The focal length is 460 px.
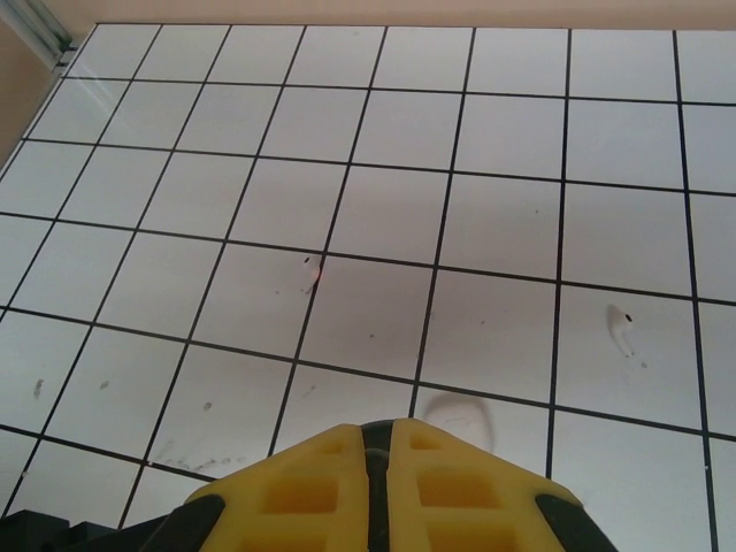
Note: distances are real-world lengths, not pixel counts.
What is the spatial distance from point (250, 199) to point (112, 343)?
7.15 inches

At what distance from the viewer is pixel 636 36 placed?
18.19 inches

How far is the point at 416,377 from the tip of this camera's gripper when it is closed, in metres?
0.264

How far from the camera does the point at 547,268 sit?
0.373 meters

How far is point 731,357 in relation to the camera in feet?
1.065

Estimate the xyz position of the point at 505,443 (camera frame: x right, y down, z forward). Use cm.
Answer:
(9.8, 11.6, 32.3)

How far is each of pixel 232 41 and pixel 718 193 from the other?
538mm

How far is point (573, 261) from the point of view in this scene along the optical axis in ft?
1.221

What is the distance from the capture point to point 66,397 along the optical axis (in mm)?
387

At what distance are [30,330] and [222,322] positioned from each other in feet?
0.627

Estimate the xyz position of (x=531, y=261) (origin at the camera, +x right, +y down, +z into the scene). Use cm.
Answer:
(13.7, -1.6, 37.7)

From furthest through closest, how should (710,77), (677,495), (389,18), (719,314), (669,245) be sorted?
(389,18) > (710,77) > (669,245) > (719,314) > (677,495)

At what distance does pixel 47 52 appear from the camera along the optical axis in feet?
2.066

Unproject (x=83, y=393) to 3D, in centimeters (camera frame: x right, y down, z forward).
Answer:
(-24.4, 9.7, 38.6)

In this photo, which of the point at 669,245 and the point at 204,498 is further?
the point at 669,245

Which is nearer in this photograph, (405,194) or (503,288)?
(503,288)

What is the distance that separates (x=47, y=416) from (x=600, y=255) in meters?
0.483

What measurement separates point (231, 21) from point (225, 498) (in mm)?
633

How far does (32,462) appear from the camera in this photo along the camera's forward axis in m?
0.367

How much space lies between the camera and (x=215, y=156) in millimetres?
477

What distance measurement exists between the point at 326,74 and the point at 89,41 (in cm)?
34.6

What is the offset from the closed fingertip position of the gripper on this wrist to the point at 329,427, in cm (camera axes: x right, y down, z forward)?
(-3.1, 7.7, 25.2)

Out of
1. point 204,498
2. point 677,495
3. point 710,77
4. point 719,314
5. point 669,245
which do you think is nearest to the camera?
point 204,498

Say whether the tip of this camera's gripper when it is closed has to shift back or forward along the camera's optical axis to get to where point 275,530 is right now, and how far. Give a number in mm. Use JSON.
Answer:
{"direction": "back", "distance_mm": 36}

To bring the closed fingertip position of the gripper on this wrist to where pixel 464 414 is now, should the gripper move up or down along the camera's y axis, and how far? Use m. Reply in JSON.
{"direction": "down", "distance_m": 0.064}

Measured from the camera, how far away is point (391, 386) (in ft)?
1.154

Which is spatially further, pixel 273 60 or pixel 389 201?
pixel 273 60
